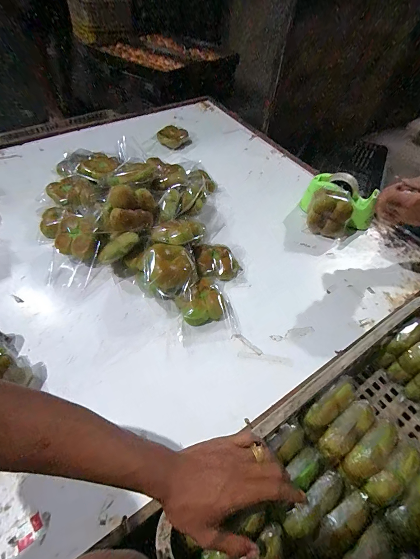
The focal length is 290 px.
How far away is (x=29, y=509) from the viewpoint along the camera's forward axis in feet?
1.364

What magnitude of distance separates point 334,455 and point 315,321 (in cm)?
28.1

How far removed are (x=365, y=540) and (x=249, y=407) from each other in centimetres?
22.0

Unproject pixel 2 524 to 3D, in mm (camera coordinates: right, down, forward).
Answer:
(-291, 344, 401)

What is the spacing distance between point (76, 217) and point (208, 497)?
63.3cm

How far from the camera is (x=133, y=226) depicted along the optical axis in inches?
25.78

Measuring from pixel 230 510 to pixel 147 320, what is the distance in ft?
1.239

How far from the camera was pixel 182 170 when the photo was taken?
0.778m

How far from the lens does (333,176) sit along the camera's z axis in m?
0.808

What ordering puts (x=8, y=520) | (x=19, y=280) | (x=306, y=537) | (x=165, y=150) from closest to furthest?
(x=306, y=537) → (x=8, y=520) → (x=19, y=280) → (x=165, y=150)

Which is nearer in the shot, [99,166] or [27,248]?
[27,248]

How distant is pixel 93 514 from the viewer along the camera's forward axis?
414 millimetres

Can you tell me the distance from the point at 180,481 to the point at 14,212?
33.75 inches

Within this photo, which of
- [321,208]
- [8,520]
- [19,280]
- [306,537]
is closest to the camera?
[306,537]

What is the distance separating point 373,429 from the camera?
419mm

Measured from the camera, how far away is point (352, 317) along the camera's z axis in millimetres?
642

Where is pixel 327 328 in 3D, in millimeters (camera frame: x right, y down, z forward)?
(254, 107, 618)

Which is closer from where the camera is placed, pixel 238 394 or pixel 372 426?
pixel 372 426

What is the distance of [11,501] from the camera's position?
16.46 inches

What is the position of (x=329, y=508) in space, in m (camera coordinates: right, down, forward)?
(0.152, 0.293, 0.364)

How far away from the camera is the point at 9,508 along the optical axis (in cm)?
41.3

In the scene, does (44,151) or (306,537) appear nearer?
(306,537)

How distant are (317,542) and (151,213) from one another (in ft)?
2.095
